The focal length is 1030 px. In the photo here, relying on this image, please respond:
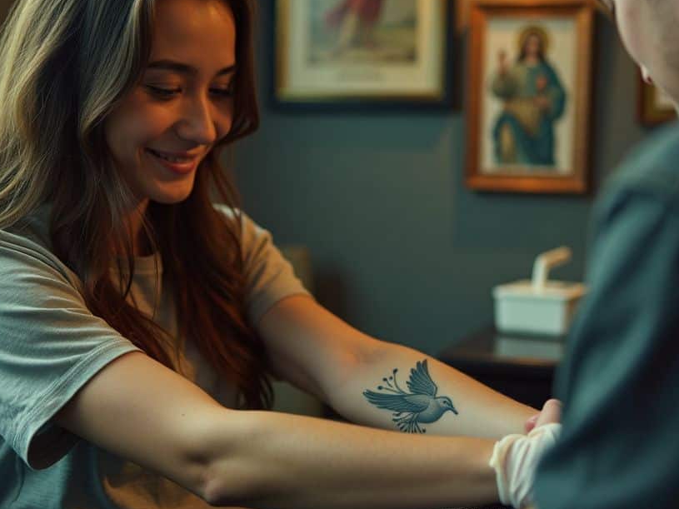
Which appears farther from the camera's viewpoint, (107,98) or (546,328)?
(546,328)

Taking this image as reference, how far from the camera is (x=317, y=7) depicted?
9.70 ft

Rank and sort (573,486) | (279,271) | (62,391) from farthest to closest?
(279,271) → (62,391) → (573,486)

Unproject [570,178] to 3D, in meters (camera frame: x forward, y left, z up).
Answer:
(2.81, -0.63, 0.21)

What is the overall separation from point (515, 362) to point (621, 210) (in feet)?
5.74

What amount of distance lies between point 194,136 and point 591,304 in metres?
0.87

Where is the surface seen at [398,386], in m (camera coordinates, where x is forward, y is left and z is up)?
(1.44, -0.08, -0.18)

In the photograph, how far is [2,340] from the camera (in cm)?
114

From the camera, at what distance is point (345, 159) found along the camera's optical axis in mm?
3020

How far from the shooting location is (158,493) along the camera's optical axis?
129cm

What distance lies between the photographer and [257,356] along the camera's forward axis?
1564 millimetres

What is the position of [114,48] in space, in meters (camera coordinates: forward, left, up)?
(1.25, 0.27, 0.25)

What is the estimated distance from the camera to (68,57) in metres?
1.29

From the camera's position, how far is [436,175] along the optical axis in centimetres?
294

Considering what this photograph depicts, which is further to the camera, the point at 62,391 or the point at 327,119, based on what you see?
the point at 327,119

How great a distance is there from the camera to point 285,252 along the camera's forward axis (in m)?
2.83

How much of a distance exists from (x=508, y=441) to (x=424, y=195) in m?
1.93

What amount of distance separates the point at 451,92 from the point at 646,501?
7.93 feet

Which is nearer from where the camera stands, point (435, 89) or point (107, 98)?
point (107, 98)

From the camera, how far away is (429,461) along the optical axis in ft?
3.37

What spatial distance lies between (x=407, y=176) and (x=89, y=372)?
1958 mm

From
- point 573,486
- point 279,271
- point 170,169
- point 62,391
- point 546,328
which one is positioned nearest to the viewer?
point 573,486

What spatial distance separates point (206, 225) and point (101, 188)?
10.1 inches
